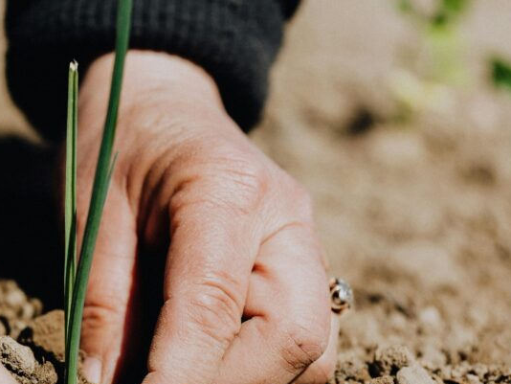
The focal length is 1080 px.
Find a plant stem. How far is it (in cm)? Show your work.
Location: (71, 191)
Endpoints: (67, 342), (73, 61)
Apparent size = sqrt((73 - 67)**2 + (342 - 61)**2) = 281 px
Actual size ~ 7.7 cm
Distance = focal length * actual size / apparent size = 1080 * 7.7 / 281 = 29.6 cm
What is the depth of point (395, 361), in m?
0.350
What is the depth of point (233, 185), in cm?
33.4
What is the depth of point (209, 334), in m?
0.311
